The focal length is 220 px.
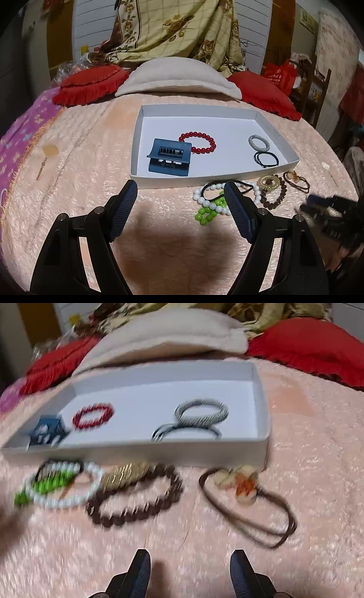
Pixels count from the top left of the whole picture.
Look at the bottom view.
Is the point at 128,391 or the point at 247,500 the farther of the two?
the point at 128,391

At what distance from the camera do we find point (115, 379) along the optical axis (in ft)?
1.232

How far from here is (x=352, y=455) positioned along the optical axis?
17.7 centimetres

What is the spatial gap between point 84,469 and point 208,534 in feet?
0.457

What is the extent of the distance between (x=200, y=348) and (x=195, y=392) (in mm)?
173

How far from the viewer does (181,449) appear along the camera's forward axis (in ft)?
0.582

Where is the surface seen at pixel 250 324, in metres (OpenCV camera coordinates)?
(0.291, -0.585, 0.853)

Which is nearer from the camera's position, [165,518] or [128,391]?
[165,518]

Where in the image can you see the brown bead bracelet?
[134,501]

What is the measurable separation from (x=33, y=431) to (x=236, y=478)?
0.928ft

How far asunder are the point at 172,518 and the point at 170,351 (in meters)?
0.408

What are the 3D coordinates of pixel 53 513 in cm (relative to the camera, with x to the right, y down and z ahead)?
(-11.7, 5.2, 17.2)

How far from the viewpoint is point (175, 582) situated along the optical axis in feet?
0.371

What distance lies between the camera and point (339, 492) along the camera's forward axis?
0.146 meters

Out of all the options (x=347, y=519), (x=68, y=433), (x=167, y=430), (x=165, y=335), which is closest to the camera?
(x=347, y=519)

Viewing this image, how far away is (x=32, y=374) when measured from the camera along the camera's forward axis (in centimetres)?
55.1

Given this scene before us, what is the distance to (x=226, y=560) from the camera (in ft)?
0.394

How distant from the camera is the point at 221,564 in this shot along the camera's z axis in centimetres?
11.9
